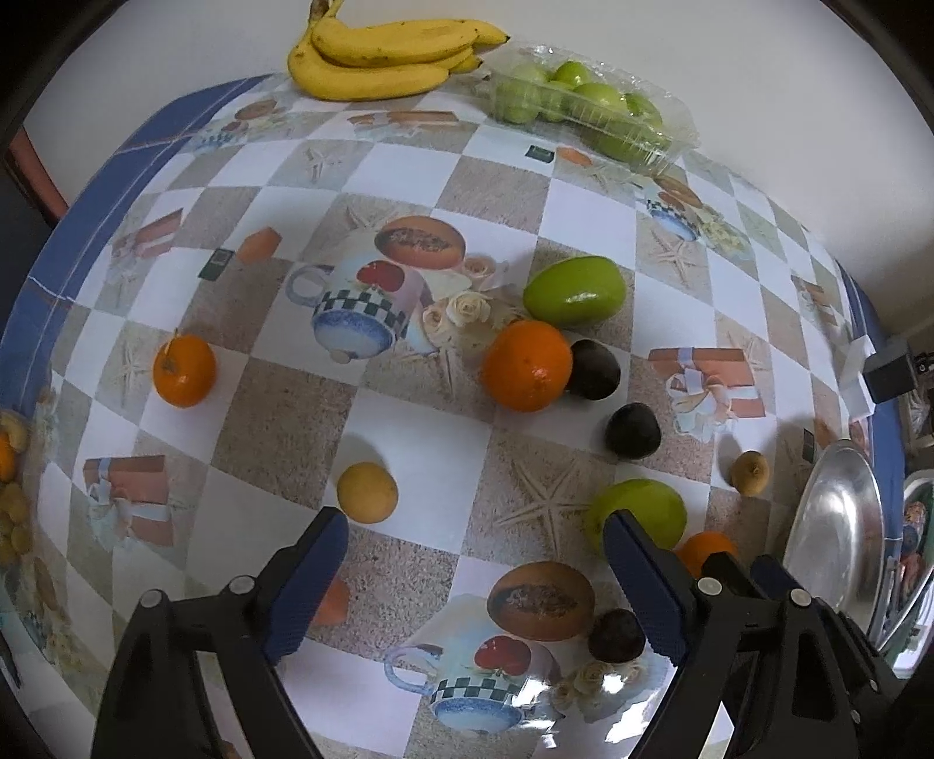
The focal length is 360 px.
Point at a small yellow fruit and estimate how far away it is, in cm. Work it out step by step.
Pixel: (366, 492)
Edges: (360, 462), (373, 524)
Size in pixels = sqrt((373 - 360)^2 + (524 - 462)^2) = 63 px
Physical size ≈ 2.5 cm
Distance from the camera = focal length * physical size / size in pixels = 360 * 2.5 / 63 = 14.3 cm
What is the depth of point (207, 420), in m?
0.150
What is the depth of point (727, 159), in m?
0.261
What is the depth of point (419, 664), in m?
0.132
